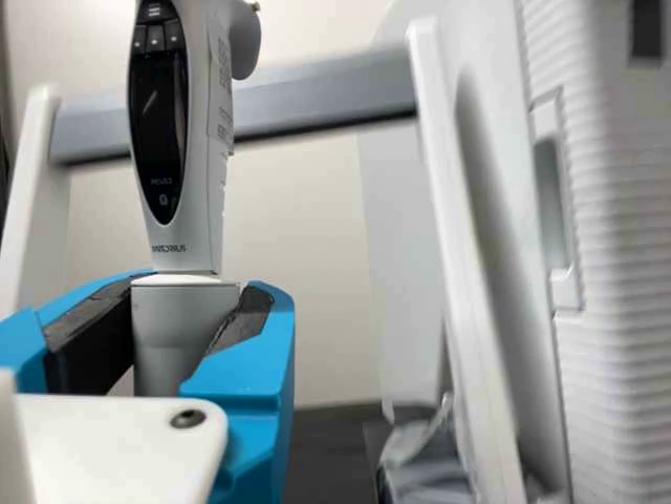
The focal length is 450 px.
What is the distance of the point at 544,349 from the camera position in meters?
0.25

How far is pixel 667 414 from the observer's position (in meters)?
0.21

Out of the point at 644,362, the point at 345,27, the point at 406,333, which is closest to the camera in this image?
the point at 644,362

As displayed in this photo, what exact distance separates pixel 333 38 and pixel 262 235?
41.8 cm

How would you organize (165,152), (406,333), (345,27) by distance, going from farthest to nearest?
(345,27) > (406,333) > (165,152)

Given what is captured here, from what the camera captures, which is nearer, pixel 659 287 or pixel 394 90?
pixel 659 287

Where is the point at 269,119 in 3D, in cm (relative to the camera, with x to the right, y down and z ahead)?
(-4.1, -8.5, 29.0)

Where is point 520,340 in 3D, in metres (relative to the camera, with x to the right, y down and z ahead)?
(0.108, 0.051, 0.268)

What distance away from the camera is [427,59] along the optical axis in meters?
0.28

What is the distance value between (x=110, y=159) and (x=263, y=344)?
275 millimetres

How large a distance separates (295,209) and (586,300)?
749 millimetres

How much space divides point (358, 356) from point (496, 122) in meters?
0.71

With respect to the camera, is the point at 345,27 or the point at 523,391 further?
the point at 345,27

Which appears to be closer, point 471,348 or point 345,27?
point 471,348

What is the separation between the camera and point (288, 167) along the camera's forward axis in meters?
0.93

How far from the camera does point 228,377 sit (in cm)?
7.9

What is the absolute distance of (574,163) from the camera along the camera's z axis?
0.22 metres

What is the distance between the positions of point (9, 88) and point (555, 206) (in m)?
1.22

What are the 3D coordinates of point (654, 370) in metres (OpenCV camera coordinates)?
(0.147, 0.054, 0.213)

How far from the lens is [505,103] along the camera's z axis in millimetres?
264

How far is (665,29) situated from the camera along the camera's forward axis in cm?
21.5

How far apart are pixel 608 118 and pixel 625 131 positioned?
10 millimetres

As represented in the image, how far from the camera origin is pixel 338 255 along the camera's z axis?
36.57 inches
